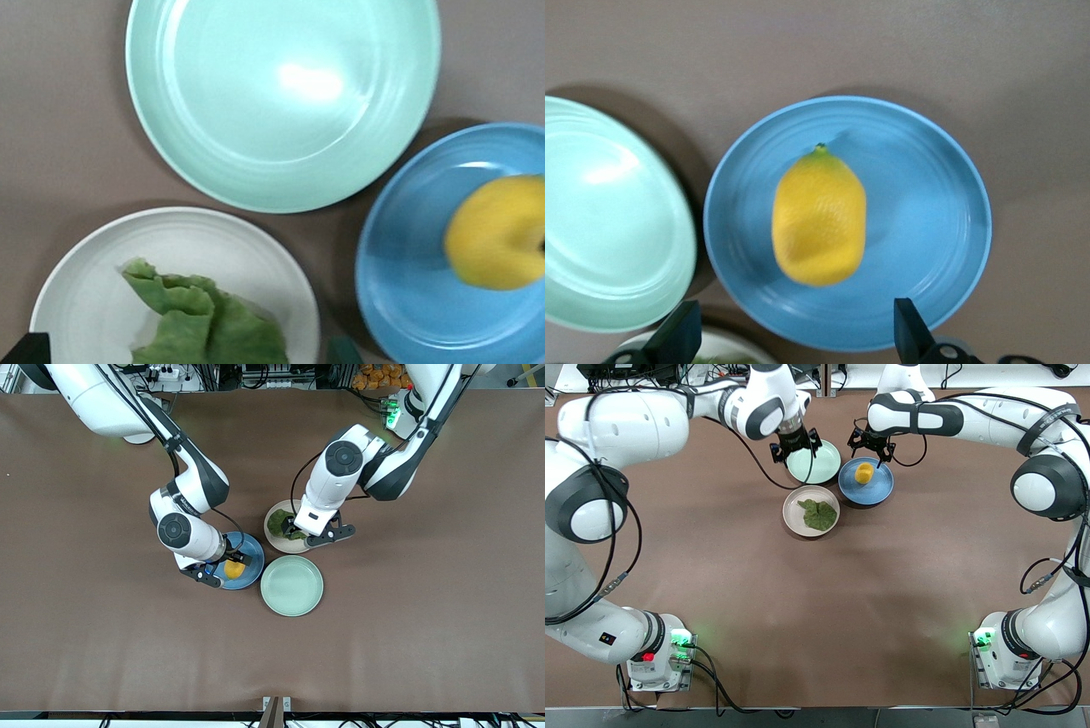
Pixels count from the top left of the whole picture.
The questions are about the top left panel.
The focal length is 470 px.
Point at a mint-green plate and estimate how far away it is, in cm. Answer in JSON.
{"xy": [282, 43], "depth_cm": 30.6}
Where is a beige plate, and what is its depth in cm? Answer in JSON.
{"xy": [88, 310], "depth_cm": 32.7}
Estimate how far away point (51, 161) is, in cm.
31.4
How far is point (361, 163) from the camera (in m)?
0.311
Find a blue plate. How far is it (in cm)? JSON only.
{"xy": [421, 286], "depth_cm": 34.2}
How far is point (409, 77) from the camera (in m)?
0.306
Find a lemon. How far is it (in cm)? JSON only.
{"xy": [499, 232], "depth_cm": 27.0}
